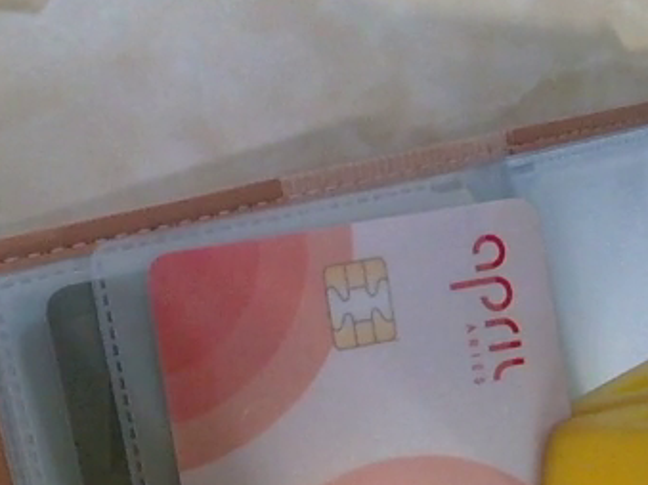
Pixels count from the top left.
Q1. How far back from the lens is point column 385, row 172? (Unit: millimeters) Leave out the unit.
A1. 119

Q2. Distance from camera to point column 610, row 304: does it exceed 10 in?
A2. nope

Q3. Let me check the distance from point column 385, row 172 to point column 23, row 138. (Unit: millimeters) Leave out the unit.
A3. 54

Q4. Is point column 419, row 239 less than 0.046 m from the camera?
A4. nope

